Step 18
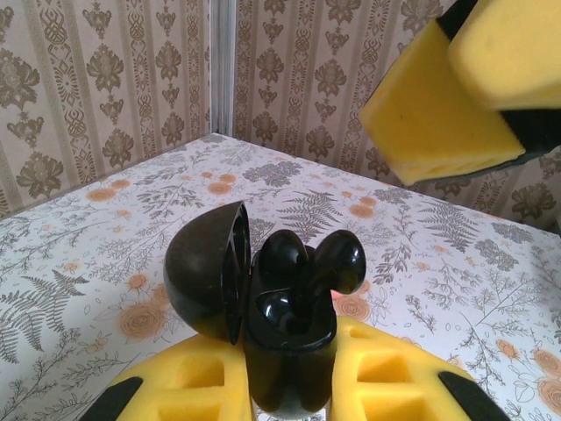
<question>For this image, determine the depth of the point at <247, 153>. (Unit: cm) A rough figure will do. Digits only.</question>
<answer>72</answer>
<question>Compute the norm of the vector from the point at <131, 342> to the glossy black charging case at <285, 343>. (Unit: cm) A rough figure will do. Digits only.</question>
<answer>30</answer>
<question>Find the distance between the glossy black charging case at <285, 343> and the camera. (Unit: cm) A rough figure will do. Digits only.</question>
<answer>7</answer>
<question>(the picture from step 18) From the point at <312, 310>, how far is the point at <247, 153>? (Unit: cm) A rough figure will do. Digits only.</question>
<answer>66</answer>
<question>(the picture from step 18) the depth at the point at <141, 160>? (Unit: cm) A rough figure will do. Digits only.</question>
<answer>68</answer>
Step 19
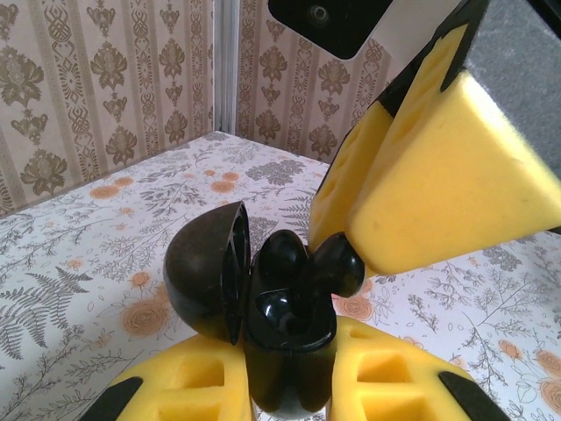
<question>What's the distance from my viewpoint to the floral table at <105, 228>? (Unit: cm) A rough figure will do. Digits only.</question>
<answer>45</answer>
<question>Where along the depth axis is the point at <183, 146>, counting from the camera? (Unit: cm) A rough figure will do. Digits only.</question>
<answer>71</answer>
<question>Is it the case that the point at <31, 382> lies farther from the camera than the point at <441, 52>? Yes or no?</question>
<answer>Yes</answer>
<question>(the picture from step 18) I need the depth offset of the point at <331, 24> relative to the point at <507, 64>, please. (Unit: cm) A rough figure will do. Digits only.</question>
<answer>58</answer>
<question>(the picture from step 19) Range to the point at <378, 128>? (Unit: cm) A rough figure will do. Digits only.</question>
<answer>11</answer>
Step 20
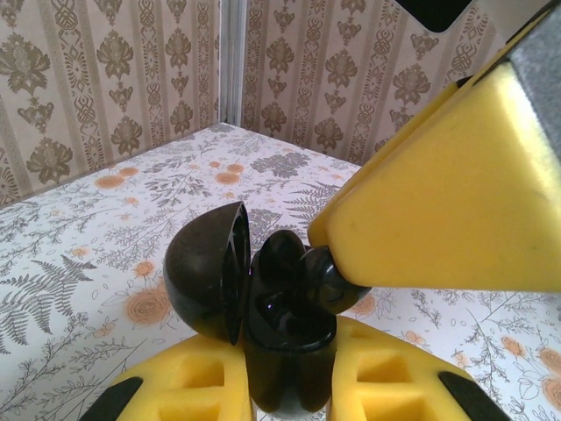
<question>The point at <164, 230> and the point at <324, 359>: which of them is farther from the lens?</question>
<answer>point at <164, 230></answer>
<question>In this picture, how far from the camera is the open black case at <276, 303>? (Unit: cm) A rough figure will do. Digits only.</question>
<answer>8</answer>
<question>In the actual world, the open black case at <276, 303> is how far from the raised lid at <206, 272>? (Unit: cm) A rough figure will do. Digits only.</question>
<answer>2</answer>
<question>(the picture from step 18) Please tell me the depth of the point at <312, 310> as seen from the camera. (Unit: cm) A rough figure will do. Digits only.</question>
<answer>8</answer>
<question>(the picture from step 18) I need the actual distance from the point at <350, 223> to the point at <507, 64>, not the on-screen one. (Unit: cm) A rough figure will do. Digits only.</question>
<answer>47</answer>
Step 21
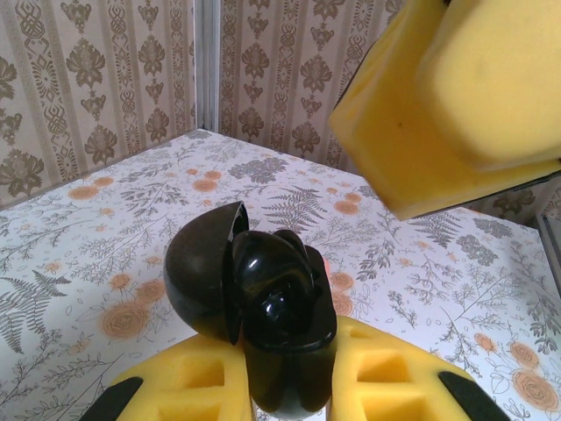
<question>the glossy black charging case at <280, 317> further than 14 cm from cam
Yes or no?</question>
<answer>No</answer>
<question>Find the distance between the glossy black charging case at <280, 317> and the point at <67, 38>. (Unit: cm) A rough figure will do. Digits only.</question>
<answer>60</answer>
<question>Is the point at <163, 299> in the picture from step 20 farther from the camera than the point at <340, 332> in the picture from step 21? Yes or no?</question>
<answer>Yes</answer>
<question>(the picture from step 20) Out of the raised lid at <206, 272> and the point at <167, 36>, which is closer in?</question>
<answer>raised lid at <206, 272></answer>
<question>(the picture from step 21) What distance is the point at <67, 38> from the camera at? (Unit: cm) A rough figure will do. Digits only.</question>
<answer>50</answer>
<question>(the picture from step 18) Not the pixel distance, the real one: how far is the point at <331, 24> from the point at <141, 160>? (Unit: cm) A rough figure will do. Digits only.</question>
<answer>46</answer>
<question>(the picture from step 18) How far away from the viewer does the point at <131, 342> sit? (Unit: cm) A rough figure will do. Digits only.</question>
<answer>31</answer>
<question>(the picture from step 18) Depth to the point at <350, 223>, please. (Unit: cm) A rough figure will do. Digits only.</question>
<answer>53</answer>
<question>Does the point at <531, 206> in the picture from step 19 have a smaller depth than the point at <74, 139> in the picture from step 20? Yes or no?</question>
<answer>Yes</answer>
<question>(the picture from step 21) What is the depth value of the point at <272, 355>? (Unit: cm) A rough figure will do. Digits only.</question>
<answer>7</answer>
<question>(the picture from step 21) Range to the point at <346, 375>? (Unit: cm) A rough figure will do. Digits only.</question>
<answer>7</answer>
